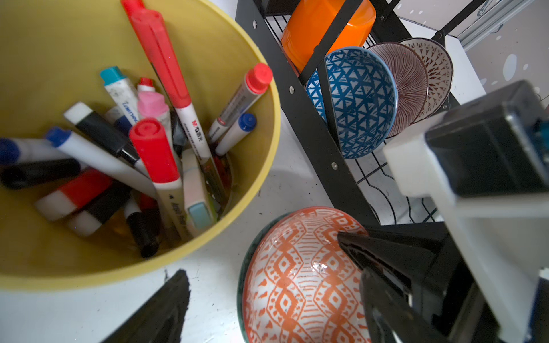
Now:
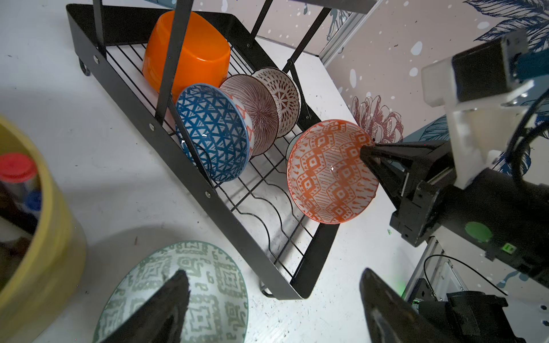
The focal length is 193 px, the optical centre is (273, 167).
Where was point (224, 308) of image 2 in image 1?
[343, 286]
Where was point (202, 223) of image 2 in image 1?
[313, 195]
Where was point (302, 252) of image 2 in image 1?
hidden
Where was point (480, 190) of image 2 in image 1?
moved
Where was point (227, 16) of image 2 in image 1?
out of view
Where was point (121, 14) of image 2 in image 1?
out of view
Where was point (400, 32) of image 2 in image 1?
out of view
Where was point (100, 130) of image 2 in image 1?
hidden
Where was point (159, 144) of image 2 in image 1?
[294, 107]
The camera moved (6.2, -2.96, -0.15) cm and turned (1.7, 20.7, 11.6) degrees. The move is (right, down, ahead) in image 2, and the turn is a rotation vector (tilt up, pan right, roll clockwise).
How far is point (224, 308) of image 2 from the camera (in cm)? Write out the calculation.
Match in image 1: (343, 286)
Lens distortion: small, but non-square pixels can throw off triangulation
Estimated depth ≈ 17.9 cm
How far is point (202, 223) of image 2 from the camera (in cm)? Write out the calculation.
Match in image 1: (313, 195)
Lens distortion: small
Corrected for the turn = (313, 195) rotated by (-1.7, -20.7, -11.6) degrees = (248, 199)
Shift in x = 248 − 202 = 46 px
Pixels from centre = 248 − 273 = -25 px
Depth = (focal length × move right − pixels from centre × move ahead) ÷ shift = (193 × 6.2 − (-25) × (-0.15)) ÷ 46 = (1196.6 − 3.75) ÷ 46 = 1192.85 ÷ 46 = 25.9 cm
